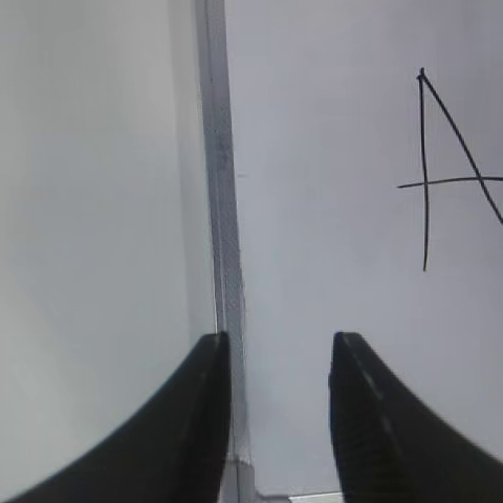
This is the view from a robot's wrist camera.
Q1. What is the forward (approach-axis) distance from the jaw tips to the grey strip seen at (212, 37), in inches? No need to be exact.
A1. 10 in along the approach axis.

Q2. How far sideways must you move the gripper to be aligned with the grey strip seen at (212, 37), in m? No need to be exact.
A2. For the grey strip seen at (212, 37): 0.04 m left.

